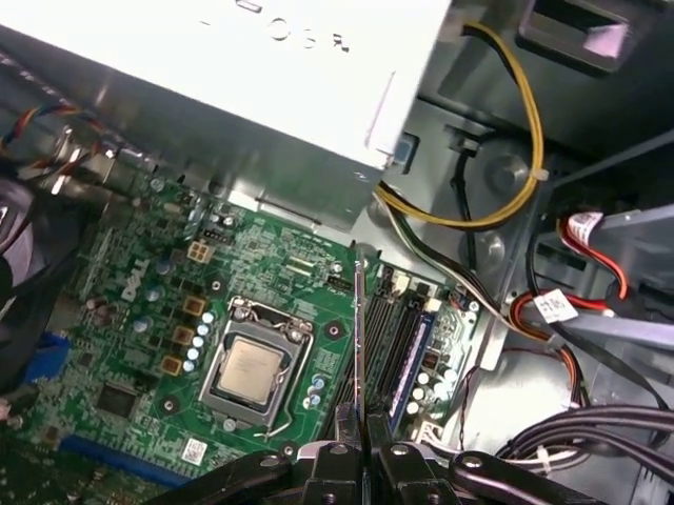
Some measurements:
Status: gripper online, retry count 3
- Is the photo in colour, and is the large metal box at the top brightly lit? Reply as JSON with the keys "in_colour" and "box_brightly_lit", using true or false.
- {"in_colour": true, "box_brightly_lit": true}
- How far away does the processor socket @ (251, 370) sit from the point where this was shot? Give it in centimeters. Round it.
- approx. 24 cm
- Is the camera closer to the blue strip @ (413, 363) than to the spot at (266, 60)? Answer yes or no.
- no
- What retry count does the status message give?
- The status message gives a retry count of 3.
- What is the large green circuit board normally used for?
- It connects a computer's parts so they can work together.
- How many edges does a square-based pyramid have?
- Eight edges
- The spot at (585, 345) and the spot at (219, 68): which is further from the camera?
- the spot at (585, 345)
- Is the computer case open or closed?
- Open
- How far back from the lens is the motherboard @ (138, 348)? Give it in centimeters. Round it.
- approx. 25 cm
